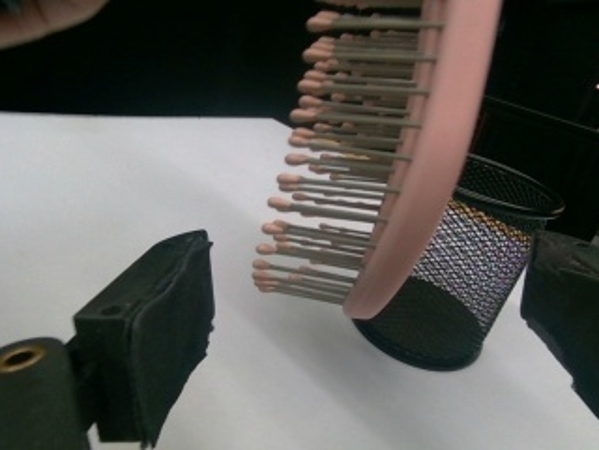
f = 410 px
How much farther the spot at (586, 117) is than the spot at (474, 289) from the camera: 113cm.
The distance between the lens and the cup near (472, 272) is 19cm.
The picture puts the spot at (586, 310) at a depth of 7cm.
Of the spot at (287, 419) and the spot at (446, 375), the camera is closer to the spot at (287, 419).
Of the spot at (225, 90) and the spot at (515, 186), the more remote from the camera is the spot at (225, 90).
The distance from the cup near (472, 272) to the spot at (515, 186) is 6cm.
